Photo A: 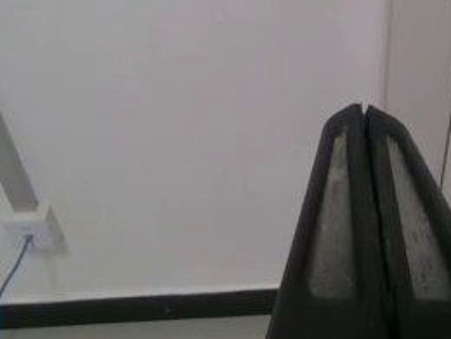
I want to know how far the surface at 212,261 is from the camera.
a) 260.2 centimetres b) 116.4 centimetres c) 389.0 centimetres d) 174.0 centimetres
b)

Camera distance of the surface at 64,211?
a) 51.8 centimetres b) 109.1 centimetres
b)

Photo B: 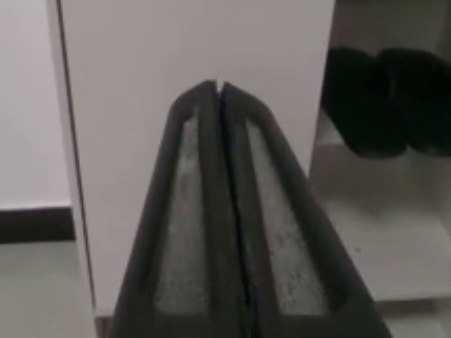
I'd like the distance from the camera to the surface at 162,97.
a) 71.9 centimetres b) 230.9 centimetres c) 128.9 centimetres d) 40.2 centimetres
a)

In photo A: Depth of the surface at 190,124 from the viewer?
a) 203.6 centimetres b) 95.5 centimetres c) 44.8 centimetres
b)

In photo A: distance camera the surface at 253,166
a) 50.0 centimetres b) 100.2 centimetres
b)

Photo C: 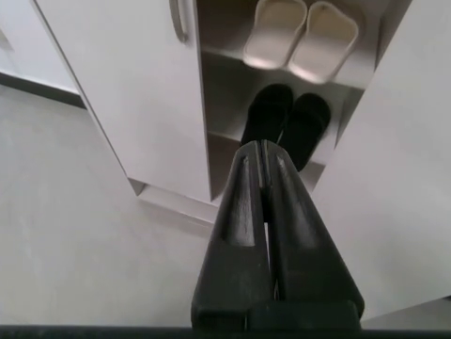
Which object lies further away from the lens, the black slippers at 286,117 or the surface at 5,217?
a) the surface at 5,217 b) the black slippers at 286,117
a)

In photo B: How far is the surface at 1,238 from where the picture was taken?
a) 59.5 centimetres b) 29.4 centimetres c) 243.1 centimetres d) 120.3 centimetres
d)

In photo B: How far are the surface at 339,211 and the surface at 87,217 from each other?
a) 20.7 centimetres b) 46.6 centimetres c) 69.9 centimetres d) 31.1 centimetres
b)

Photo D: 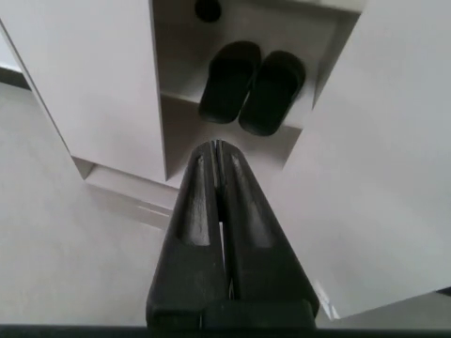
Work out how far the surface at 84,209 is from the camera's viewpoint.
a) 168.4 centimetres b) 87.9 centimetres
b)

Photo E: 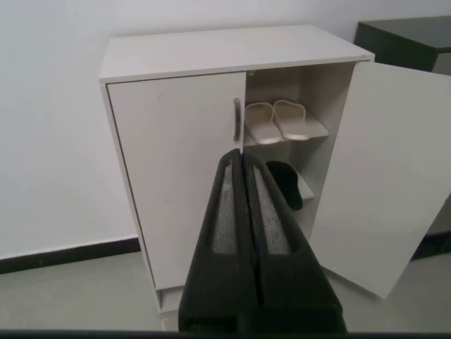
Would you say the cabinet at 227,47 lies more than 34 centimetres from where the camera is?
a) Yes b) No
a)

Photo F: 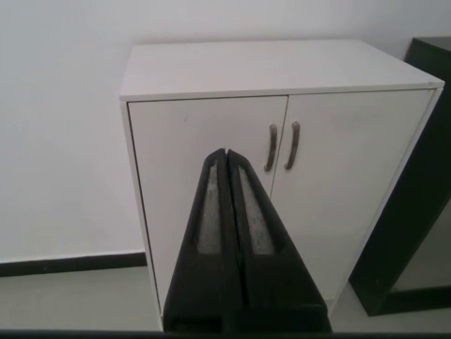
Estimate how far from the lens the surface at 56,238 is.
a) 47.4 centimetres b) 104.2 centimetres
b)

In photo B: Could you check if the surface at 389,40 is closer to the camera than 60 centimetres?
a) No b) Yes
a)

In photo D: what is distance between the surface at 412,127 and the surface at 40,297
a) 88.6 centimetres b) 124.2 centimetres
a)

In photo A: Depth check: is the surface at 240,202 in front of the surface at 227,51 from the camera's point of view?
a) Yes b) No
b)

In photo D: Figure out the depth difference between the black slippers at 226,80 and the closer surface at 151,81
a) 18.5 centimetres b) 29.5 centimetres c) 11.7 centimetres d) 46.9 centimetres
c)

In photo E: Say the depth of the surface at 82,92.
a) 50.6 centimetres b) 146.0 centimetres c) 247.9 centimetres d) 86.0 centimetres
d)

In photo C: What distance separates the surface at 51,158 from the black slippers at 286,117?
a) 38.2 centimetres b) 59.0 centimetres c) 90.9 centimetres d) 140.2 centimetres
c)

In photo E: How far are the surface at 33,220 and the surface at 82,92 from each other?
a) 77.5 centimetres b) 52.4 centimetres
b)

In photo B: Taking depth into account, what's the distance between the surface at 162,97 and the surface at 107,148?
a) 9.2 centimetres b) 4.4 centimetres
a)

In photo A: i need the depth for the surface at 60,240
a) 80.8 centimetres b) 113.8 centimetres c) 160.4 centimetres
b)

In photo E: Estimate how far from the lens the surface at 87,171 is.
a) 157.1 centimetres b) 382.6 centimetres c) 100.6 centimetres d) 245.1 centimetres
c)

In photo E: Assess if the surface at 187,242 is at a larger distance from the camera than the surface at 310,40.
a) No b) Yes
b)

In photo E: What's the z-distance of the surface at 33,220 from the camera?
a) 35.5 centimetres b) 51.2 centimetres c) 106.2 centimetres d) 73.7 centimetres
c)

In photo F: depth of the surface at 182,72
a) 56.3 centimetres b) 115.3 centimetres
a)

